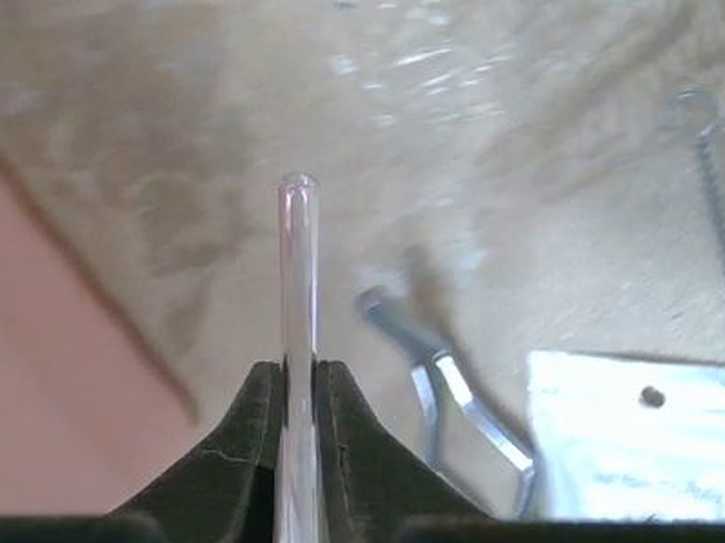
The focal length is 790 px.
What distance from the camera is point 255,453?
0.10 m

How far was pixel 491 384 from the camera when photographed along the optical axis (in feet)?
0.69

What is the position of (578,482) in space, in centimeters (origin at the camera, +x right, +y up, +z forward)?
(5.6, -5.5, 20.9)

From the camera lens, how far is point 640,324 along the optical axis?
183mm

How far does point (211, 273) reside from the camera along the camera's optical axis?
9.36 inches

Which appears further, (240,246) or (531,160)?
(240,246)

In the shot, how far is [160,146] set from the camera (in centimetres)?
22.4

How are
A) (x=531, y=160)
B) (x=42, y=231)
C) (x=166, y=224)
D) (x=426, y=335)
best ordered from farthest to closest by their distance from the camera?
(x=42, y=231)
(x=166, y=224)
(x=426, y=335)
(x=531, y=160)

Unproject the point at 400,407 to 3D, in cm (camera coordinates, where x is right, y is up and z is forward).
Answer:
(1.1, -3.9, 22.7)

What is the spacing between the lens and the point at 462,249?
0.20 meters

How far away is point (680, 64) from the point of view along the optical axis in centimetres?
15.5

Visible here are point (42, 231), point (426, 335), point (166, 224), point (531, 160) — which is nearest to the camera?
point (531, 160)

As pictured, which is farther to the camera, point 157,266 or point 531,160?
point 157,266

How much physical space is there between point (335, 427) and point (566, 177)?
0.307 ft

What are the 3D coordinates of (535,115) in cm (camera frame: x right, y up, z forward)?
(3.6, 3.3, 17.2)

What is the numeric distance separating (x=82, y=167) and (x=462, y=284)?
0.12 metres

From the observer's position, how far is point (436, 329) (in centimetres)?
21.0

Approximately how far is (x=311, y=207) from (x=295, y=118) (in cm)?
2.3

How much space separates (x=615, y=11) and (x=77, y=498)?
182 mm

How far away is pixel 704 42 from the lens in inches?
5.99

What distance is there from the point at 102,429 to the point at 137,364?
3.1 cm

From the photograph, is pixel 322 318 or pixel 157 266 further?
pixel 157 266

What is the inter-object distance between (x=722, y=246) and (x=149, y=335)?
0.582ft
